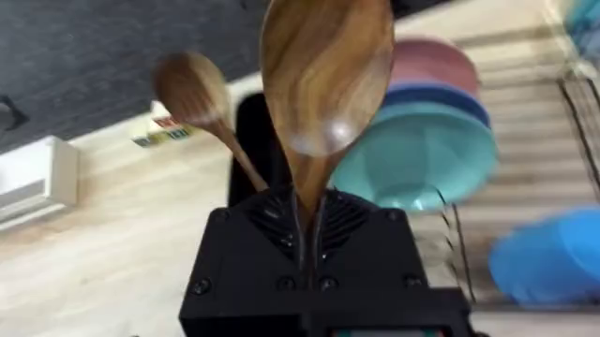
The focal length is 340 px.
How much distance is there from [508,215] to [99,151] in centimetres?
64.2

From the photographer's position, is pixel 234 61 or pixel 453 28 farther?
pixel 234 61

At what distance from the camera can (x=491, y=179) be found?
0.442 metres

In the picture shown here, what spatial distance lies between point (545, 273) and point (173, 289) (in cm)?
43.1

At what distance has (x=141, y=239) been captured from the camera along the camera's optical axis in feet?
1.690

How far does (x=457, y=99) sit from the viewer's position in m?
0.324

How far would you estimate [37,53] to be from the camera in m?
2.309

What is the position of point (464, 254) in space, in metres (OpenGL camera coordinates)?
(0.193, -0.109, -0.412)

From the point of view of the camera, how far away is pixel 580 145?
0.433 metres

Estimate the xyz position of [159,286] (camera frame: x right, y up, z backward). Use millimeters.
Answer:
(-201, -172, -478)

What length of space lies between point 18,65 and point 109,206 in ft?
8.185

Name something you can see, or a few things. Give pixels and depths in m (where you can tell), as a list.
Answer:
- black utensil cup (258, 140): 0.457 m
- spoon (323, 85)

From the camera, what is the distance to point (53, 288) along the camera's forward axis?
511 mm

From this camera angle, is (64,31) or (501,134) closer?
(501,134)

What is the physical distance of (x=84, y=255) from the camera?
1.719ft

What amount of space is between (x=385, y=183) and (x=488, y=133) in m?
0.135

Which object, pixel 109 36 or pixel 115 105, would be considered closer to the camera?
pixel 115 105

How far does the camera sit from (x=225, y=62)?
4.546ft
